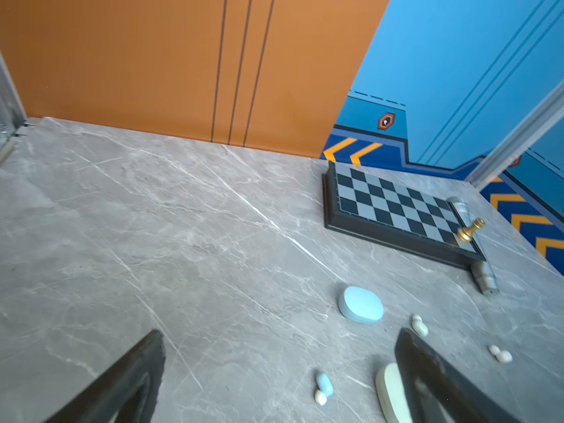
<question>Looking at this photo, what's the depth of the surface at x=162, y=92?</question>
<answer>About 44.2 cm</answer>
<question>The surface at x=436, y=403 — depth?</question>
<answer>About 7.9 cm</answer>
<question>I'd like the distance from the camera to the surface at x=508, y=215.</question>
<answer>About 73.9 cm</answer>
<question>Judging from the image, how far is the surface at x=436, y=403 from the surface at x=323, y=58?</question>
<answer>About 50.8 cm</answer>
<question>I need the actual distance from the surface at x=227, y=382 to the surface at x=286, y=197, not the on-screen one.</question>
<answer>About 29.2 cm</answer>
<question>How far are the surface at x=162, y=92 and the surface at x=253, y=122 from each other?</question>
<answer>About 18.2 cm</answer>
<question>What is the depth value of the surface at x=227, y=382?</question>
<answer>About 24.7 cm</answer>
